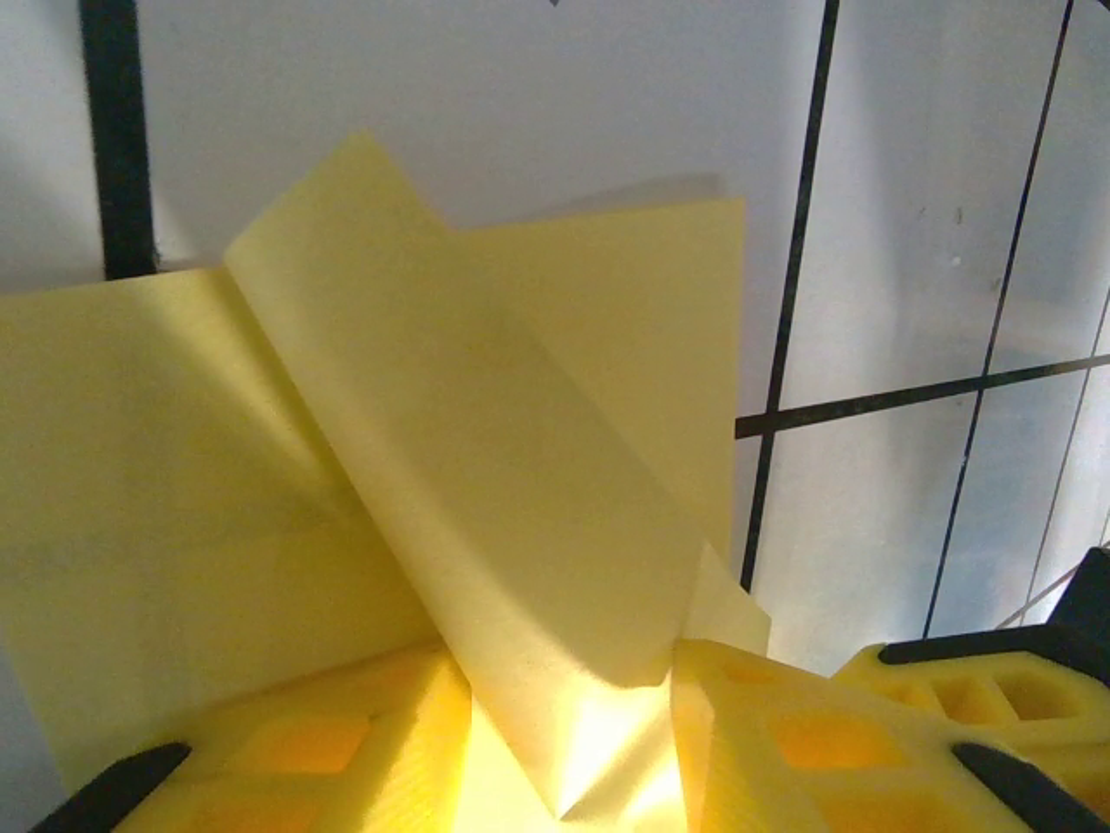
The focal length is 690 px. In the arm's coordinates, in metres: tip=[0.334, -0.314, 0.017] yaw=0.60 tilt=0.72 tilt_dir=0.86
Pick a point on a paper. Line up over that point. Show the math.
Paper: pixel (503, 504)
Spot straight below the gripper: (562, 670)
Error right in the image ≈ -0.011 m
Error up in the image ≈ 0.028 m
Image right, in the arm's axes = (cos(yaw), sin(yaw)) = (cos(0.60), sin(0.60)) = (0.825, 0.565)
Image up, in the arm's axes = (-sin(yaw), cos(yaw)) = (-0.565, 0.825)
Move = error right × image right + error up × image up = -0.011 × (0.825, 0.565) + 0.028 × (-0.565, 0.825) = (-0.025, 0.017) m
New position = tip + move = (0.334, -0.314) + (-0.025, 0.017) = (0.309, -0.297) m
Distance to move = √((-0.025)² + 0.017²) = 0.030 m
Already lined up (within 0.02 m)? 0.030 ≥ 0.02, so no
